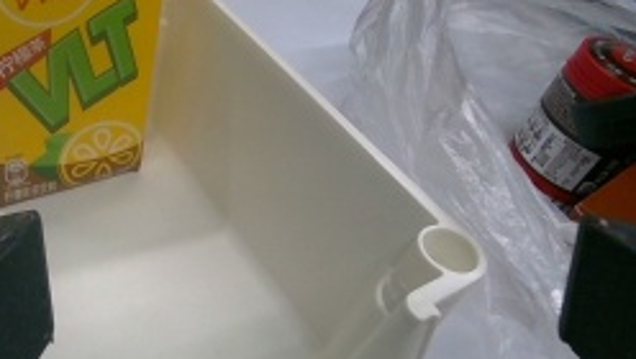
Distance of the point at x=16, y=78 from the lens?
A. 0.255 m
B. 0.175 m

B. 0.175 m

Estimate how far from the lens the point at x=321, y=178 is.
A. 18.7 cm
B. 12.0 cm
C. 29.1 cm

A. 18.7 cm

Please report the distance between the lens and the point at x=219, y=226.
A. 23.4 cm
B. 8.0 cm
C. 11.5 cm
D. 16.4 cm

A. 23.4 cm

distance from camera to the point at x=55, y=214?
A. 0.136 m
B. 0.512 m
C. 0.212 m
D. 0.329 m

C. 0.212 m

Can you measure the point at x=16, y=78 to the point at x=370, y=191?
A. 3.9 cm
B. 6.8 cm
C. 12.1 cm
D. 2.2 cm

C. 12.1 cm

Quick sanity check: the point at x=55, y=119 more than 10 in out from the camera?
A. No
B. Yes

A. No

